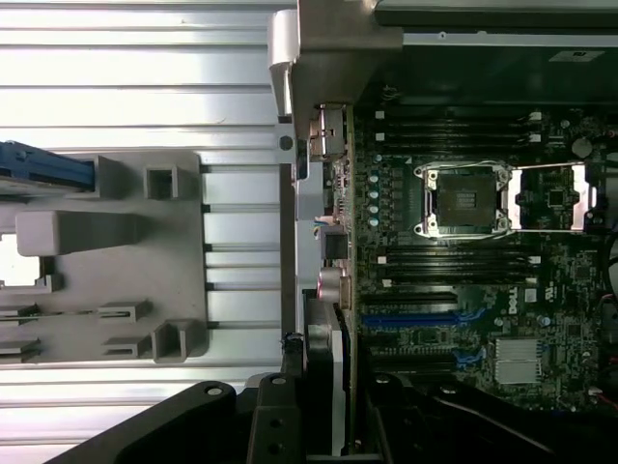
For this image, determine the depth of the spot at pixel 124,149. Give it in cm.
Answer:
~37.9 cm
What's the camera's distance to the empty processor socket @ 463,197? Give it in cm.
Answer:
~36.6 cm
